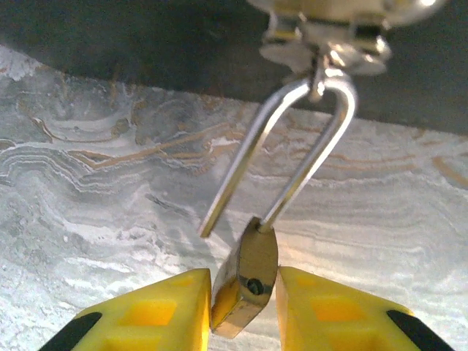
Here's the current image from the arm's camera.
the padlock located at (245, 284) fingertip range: 16 millimetres
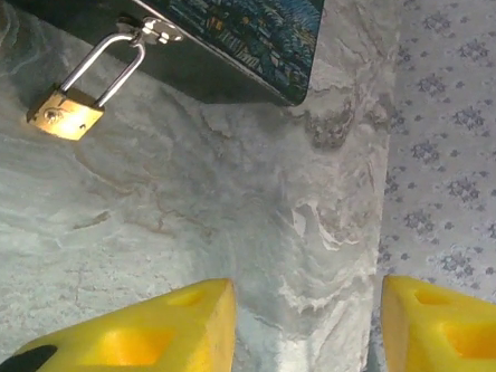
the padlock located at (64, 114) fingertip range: 192 millimetres
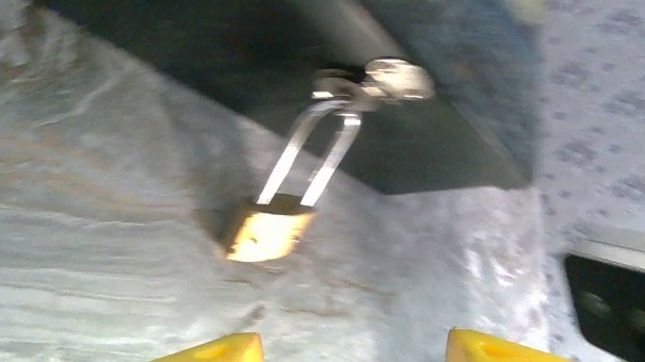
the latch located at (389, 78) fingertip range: 78 millimetres
